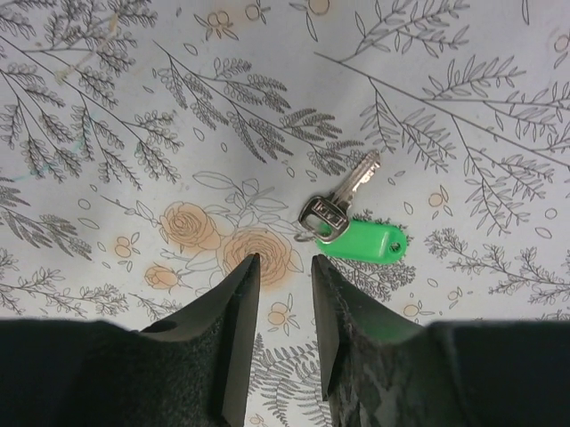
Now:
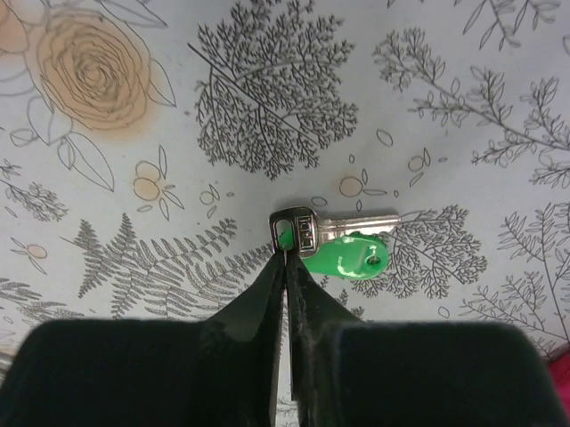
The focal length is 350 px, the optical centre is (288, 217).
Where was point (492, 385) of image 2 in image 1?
on the gripper
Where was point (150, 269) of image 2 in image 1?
[269, 367]
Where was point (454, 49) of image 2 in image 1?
[472, 236]
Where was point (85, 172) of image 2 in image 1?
hidden
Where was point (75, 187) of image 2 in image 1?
hidden
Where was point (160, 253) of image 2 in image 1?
[279, 356]
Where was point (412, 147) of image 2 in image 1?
[450, 286]
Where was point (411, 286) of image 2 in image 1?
hidden
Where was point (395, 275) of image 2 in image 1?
hidden
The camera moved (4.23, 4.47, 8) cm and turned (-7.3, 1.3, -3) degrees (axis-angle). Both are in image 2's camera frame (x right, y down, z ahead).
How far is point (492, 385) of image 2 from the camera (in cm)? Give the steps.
In image 1: it moves with the camera, so can't triangulate
Depth ≈ 3.1 cm
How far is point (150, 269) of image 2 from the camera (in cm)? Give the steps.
In image 1: (269, 367)
Lens distortion: small
With the camera's turn undone = (269, 367) rotated by (7.3, -1.3, 3) degrees = (256, 316)
Disparity in x = 256 - 150 = 106 px
Pixels from centre = 256 - 288 = -32 px
Depth = (focal length * move right - pixels from centre * move ahead) / disparity = (350 * 4.23 - (-32) * 8) / 106 = (1480.5 - (-256)) / 106 = 1736.5 / 106 = 16.4 cm
